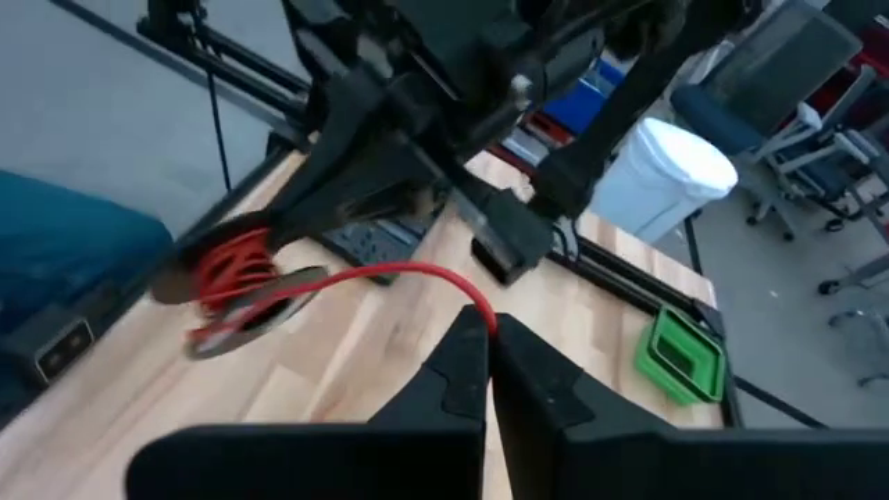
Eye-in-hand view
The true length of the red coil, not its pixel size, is 3 centimetres.
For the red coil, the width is 2 centimetres.
